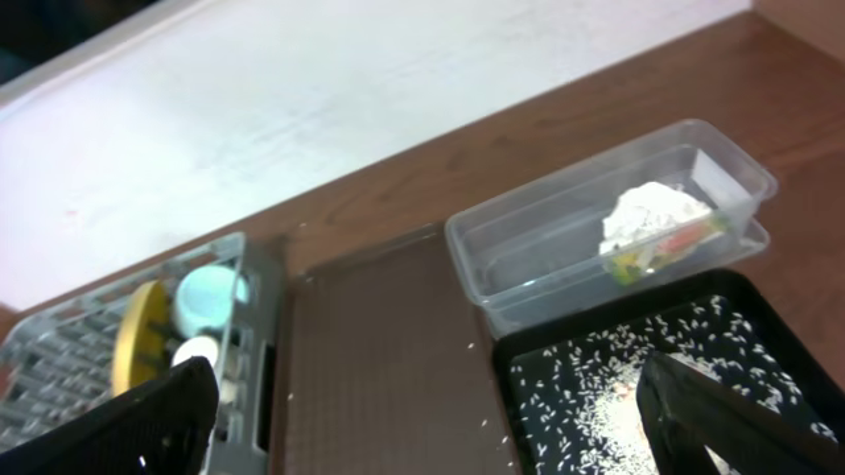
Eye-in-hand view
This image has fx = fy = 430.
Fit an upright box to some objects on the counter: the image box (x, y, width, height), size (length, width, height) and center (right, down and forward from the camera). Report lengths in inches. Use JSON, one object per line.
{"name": "clear plastic container", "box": [446, 120, 330, 218], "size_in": [12.8, 5.5, 3.9], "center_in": [8.1, -0.2, 19.8]}

